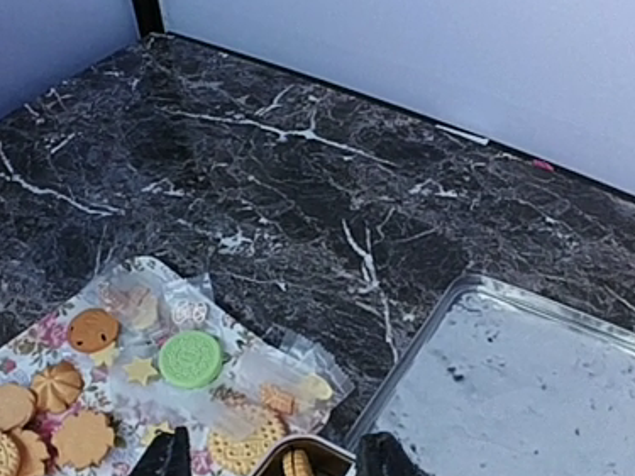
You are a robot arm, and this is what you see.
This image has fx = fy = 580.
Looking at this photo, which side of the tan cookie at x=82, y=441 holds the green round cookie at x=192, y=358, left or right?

Right.

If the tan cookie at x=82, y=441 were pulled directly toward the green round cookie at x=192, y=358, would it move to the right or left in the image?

Right.

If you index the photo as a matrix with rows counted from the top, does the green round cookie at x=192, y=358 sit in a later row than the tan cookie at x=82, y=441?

No.

